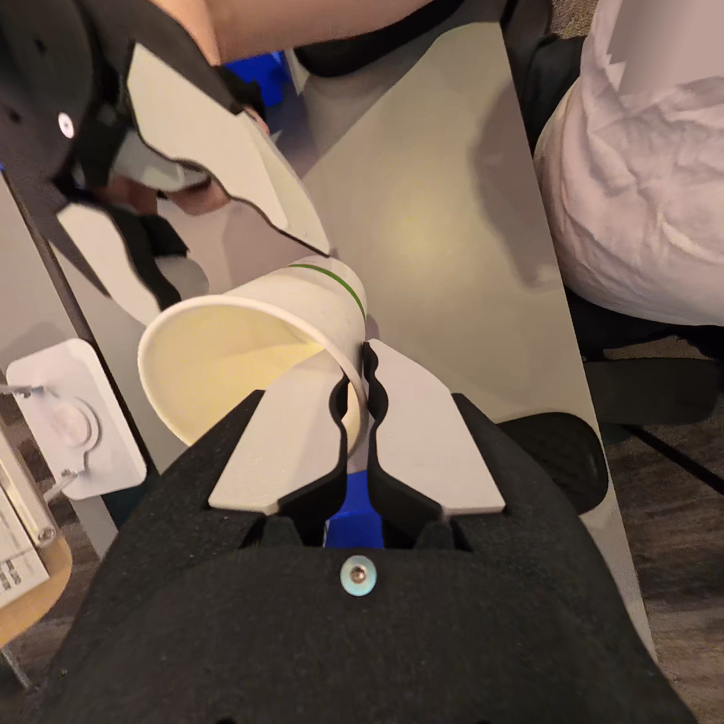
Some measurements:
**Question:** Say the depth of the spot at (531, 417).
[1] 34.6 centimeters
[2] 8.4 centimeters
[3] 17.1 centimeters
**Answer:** 1

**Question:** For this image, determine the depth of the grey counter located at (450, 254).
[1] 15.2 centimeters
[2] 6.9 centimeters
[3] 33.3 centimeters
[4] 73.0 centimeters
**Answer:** 3

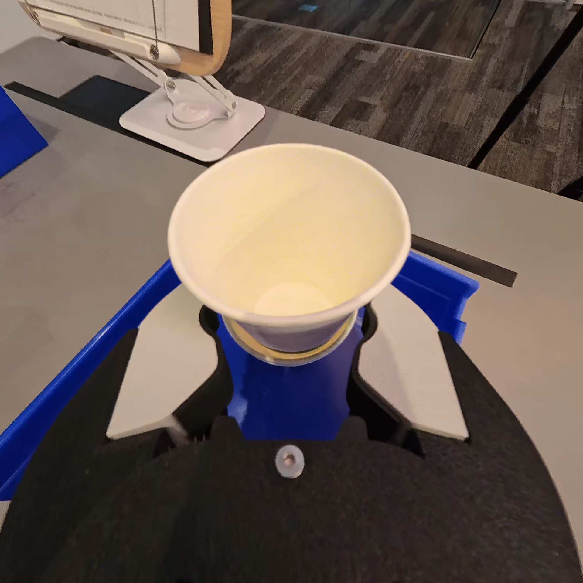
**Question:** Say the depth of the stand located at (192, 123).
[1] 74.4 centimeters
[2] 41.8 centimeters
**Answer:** 2

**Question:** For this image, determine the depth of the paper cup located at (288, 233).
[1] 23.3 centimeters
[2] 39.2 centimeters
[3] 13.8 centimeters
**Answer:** 3

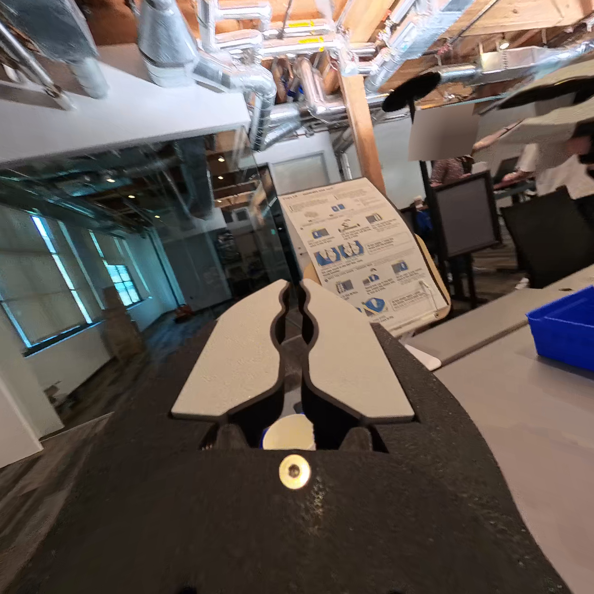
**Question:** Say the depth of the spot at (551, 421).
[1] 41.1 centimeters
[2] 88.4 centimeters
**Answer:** 1

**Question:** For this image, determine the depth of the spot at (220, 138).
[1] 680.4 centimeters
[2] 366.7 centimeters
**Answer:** 2

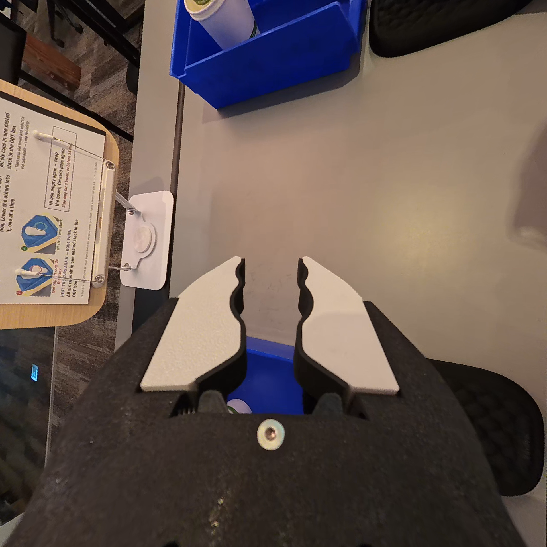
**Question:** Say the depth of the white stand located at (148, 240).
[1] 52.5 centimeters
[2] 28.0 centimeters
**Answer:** 1

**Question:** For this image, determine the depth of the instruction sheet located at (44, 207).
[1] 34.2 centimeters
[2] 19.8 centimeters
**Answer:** 1

